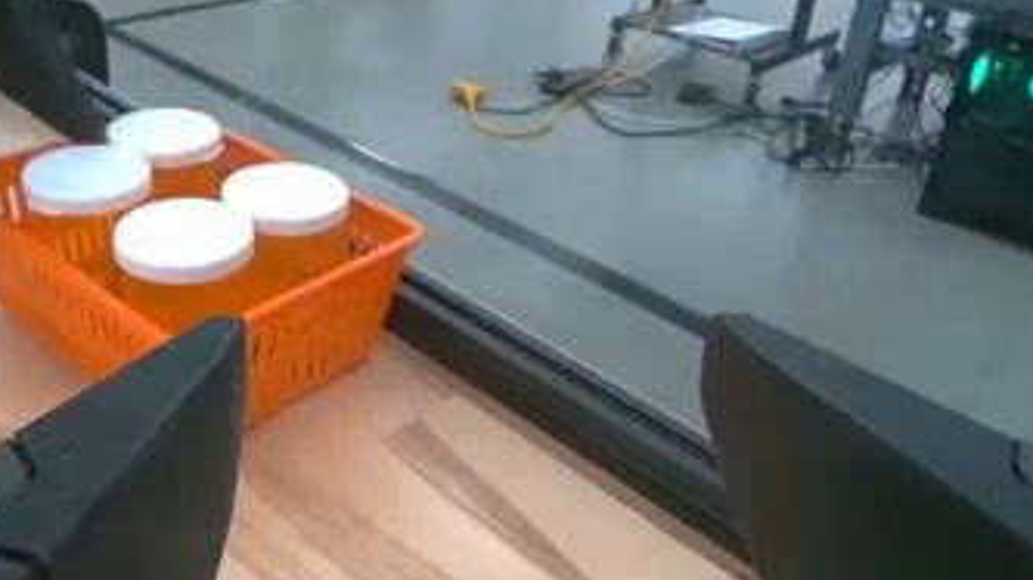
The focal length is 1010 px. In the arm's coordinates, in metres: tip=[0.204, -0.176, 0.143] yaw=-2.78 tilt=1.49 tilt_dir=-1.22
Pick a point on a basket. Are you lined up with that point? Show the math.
Basket: at (317, 333)
Spot straight below the gripper: below the image
Gap right in the image ≈ -0.019 m
Gap up in the image ≈ 0.198 m
Image right, in the arm's axes = (cos(yaw), sin(yaw)) = (cos(-2.78), sin(-2.78)) = (-0.935, -0.354)
Image up, in the arm's axes = (-sin(yaw), cos(yaw)) = (0.354, -0.935)
Move = gap right × image right + gap up × image up = -0.019 × (-0.935, -0.354) + 0.198 × (0.354, -0.935) = (0.088, -0.178) m
New position = tip + move = (0.204, -0.176) + (0.088, -0.178) = (0.292, -0.354) m
Length of the move = √(0.088² + (-0.178)²) = 0.199 m
Lined up (within 0.02 m)? 0.199 ≥ 0.02, so no
